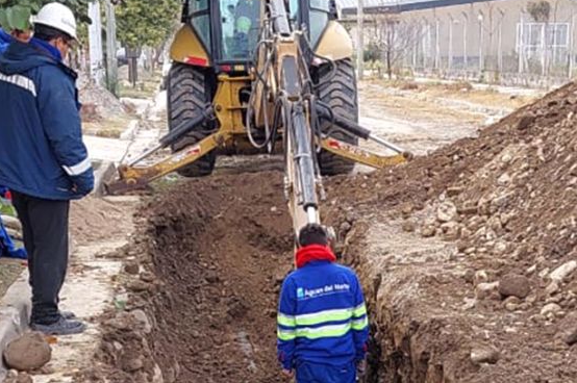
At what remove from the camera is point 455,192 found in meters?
7.95

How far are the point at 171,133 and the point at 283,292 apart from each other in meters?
4.88

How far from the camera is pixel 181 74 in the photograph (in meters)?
10.3

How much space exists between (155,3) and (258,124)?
2110 centimetres

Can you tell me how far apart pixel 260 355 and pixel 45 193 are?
8.78 feet

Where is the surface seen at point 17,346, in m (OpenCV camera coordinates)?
(-1.41, 0.80, 4.78)

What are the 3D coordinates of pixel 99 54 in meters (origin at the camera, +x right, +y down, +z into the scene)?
(-4.68, -3.39, 22.77)

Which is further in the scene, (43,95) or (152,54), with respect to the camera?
(152,54)

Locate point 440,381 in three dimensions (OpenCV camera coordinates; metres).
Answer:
(0.80, 1.00, 4.80)

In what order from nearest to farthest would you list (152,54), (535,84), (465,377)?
(465,377), (535,84), (152,54)

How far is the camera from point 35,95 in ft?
16.4

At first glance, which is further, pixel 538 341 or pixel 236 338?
pixel 236 338

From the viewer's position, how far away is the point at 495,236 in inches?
252

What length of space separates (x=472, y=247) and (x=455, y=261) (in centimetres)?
28

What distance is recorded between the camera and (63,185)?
16.9 ft

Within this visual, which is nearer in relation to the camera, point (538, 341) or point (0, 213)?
point (538, 341)

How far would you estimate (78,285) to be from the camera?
21.5 ft

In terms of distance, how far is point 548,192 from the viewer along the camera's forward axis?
257 inches

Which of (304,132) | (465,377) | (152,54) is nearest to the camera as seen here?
(465,377)

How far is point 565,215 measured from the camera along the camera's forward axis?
19.5 feet

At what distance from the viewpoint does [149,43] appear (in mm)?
33562

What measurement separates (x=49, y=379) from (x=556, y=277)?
283cm

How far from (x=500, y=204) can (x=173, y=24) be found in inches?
1168
